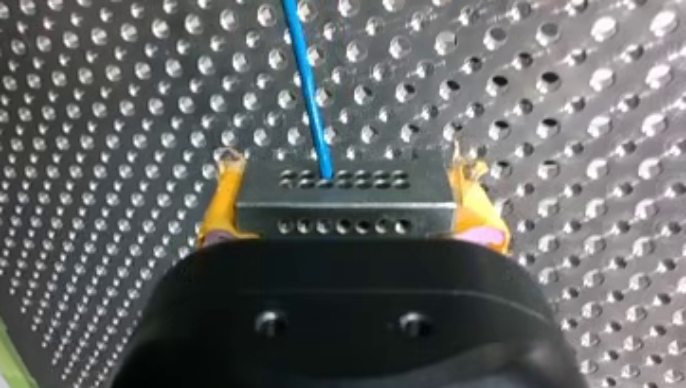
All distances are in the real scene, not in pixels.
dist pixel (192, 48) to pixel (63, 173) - 14.4cm.
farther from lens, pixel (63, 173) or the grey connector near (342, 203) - Pixel (63, 173).
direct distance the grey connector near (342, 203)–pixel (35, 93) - 29.7cm.
